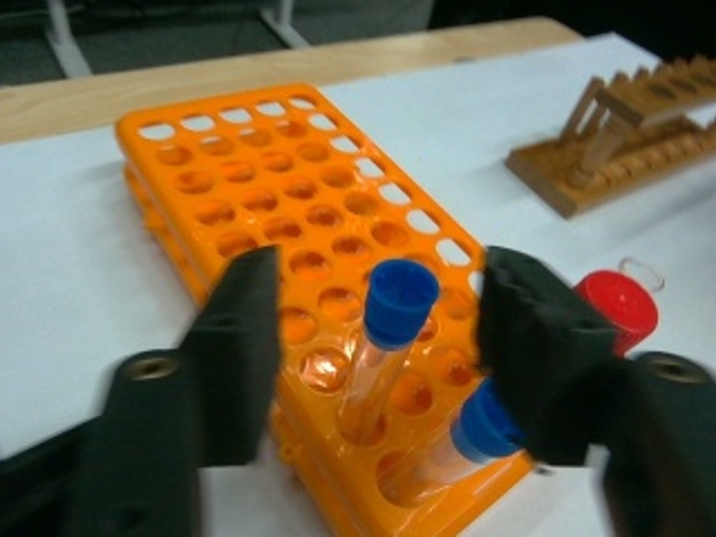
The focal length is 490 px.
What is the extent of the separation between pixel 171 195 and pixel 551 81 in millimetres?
440

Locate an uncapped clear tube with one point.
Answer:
(643,271)

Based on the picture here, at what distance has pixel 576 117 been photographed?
372mm

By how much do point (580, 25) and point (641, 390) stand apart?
4.445ft

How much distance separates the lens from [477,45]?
1.910 ft

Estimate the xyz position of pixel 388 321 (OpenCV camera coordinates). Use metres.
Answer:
(0.006, 0.011, 0.105)

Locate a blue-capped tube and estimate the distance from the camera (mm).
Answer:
(399,300), 107 mm

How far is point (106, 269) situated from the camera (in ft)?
0.789

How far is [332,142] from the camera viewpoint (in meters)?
0.271

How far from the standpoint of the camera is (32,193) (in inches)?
10.30

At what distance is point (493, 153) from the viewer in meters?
0.393

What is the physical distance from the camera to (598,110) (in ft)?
1.254

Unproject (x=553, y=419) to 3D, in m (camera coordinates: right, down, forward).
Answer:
(0.030, 0.023, 0.076)

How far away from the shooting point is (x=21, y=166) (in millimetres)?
272

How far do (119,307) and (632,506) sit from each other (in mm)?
222

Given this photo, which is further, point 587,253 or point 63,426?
point 587,253

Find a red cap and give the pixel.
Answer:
(616, 307)

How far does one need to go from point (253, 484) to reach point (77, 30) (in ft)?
5.996

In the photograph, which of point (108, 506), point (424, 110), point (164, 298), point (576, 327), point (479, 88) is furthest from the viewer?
point (479, 88)

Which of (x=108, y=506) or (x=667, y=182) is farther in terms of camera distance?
(x=667, y=182)
